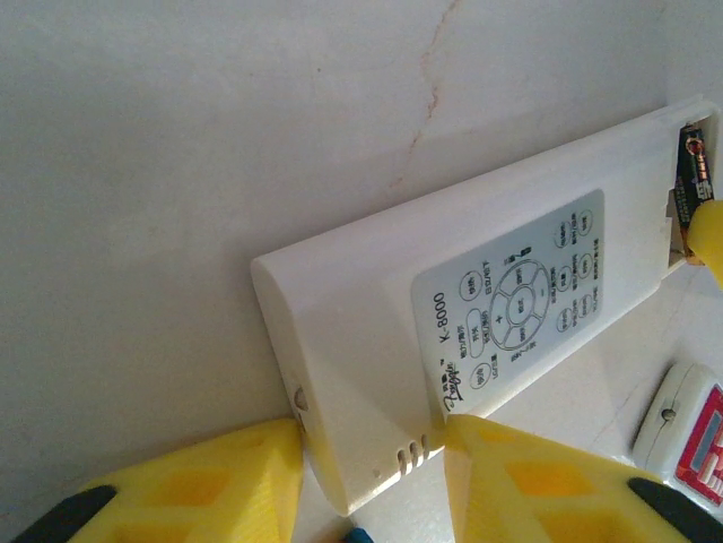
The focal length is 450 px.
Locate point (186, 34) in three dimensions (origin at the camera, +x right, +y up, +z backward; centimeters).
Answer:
(-2.6, 3.5, -6.6)

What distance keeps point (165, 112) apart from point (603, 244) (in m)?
0.10

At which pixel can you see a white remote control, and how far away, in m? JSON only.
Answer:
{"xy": [372, 339], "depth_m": 0.077}

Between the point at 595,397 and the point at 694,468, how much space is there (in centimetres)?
7.8

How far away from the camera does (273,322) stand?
0.08m

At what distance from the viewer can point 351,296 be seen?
7.4 cm

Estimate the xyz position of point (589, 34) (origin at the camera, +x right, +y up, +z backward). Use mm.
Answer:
(60, 63, -117)

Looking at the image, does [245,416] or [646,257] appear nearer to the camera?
[245,416]

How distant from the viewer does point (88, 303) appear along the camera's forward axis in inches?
2.61

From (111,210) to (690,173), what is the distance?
15.3 cm

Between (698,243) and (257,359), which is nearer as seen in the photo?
(257,359)

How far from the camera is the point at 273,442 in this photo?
77 millimetres

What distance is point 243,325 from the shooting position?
3.18 inches

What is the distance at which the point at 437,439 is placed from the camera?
0.09 metres

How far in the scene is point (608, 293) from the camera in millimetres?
117

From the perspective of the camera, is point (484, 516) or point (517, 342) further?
point (517, 342)

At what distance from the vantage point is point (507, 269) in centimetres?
9.2
